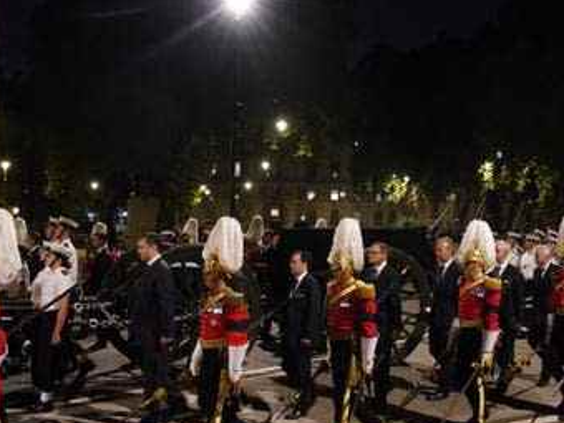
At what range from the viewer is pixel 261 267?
14239 mm

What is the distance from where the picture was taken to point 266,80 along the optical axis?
98.3ft

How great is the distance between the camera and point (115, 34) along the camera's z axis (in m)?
28.7

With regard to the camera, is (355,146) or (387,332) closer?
(387,332)

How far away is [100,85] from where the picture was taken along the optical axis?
2824 centimetres

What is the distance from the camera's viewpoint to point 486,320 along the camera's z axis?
807 centimetres

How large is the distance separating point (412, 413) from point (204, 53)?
2183 cm

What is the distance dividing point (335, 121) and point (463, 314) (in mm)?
24899

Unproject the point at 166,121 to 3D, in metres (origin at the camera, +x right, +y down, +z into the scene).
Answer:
(-4.26, -3.34, 28.52)

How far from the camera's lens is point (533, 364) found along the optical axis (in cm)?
1246

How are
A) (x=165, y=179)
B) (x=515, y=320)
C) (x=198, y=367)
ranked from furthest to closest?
(x=165, y=179) > (x=515, y=320) > (x=198, y=367)

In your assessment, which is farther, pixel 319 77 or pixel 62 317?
pixel 319 77

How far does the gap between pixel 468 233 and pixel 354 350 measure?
7.48 feet

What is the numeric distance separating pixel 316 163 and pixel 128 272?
2379 cm

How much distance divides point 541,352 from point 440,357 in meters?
1.76

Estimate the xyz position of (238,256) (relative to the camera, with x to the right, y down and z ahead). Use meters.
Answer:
(-0.42, 0.43, 7.37)

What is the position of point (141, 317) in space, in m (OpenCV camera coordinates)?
(-1.59, 1.21, 8.84)

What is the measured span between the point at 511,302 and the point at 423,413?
2458mm

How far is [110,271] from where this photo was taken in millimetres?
13246

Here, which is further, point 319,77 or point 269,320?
point 319,77

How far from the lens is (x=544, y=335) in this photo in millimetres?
11713

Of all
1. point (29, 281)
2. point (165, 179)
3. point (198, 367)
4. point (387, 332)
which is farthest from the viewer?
point (165, 179)

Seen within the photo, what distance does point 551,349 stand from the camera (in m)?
9.56
